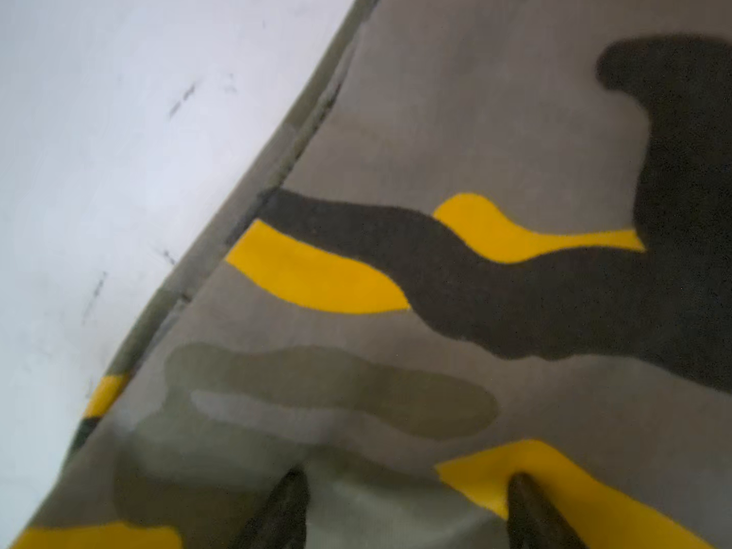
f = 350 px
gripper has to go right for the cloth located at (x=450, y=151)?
Yep
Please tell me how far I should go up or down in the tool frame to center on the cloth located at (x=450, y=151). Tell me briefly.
It's 0.079 metres up.
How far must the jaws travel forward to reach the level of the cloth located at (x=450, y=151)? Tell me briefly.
It's 0.033 metres.
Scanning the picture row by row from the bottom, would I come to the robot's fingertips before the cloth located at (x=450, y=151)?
Yep.
